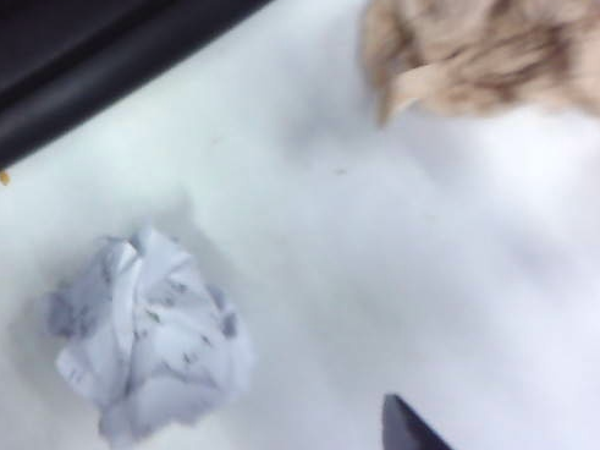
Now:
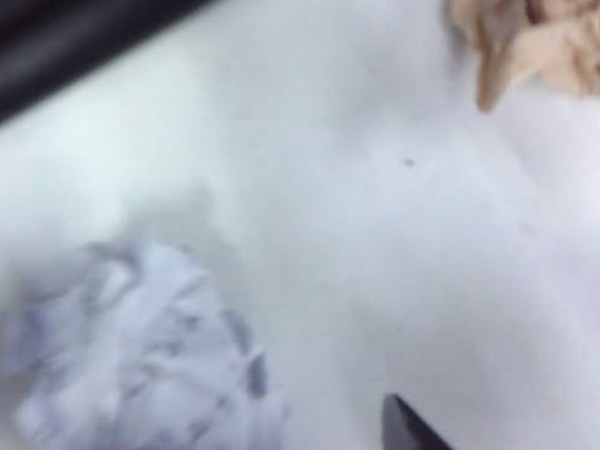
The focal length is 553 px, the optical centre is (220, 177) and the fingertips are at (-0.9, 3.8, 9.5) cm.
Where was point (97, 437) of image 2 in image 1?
[118, 367]
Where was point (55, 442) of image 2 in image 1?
[86, 376]
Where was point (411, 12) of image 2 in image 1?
[334, 62]
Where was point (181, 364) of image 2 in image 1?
[176, 314]
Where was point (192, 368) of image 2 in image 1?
[184, 317]
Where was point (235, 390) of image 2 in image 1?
[215, 332]
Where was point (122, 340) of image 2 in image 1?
[133, 297]
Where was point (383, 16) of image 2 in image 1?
[313, 65]
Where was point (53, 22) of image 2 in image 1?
[70, 75]
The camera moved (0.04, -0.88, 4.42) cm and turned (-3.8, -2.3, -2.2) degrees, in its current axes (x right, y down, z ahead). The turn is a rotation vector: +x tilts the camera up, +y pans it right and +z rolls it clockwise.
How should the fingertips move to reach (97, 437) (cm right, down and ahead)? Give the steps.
Same point in image 1: (118, 367)
Lens distortion: small
Without the rotation = (118, 367) rotated by (3.8, 2.3, 2.2) degrees = (136, 322)
Parallax in y = 322 - 437 = -115 px
Pixels from centre = 322 - 177 = 145 px
Depth = (focal length * move down - pixels from centre * move ahead) / parallax = (553 * (-0.88) - 145 * 4.42) / (-115) = (-486.64 - 640.9) / (-115) = -1127.54 / (-115) = 9.8 cm
Right of the camera = (x - centre x) * depth / focal length = (97 - 220) * 9.8 / 553 = -2.2 cm
Down from the camera = (y - centre y) * depth / focal length = (437 - 177) * 9.8 / 553 = 4.6 cm
Offset = (right, down, depth) - fingertips = (-2.2, 4.6, 9.8) - (-0.9, 3.8, 9.5) = (-1.3, 0.8, 0.3) cm
Between the fingers? yes
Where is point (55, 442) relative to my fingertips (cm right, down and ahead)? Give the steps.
Same point in image 1: (86, 376)
Lens distortion: small
Without the rotation = (86, 376) rotated by (3.8, 2.3, 2.2) degrees = (105, 329)
Parallax in y = 329 - 442 = -113 px
Pixels from centre = 329 - 177 = 152 px
Depth = (focal length * move down - pixels from centre * move ahead) / parallax = (553 * (-0.88) - 152 * 4.42) / (-113) = (-486.64 - 671.84) / (-113) = -1158.48 / (-113) = 10.3 cm
Right of the camera = (x - centre x) * depth / focal length = (55 - 220) * 10.3 / 553 = -3.1 cm
Down from the camera = (y - centre y) * depth / focal length = (442 - 177) * 10.3 / 553 = 4.9 cm
Offset = (right, down, depth) - fingertips = (-3.1, 4.9, 10.3) - (-0.9, 3.8, 9.5) = (-2.2, 1.1, 0.8) cm
Between the fingers? maybe
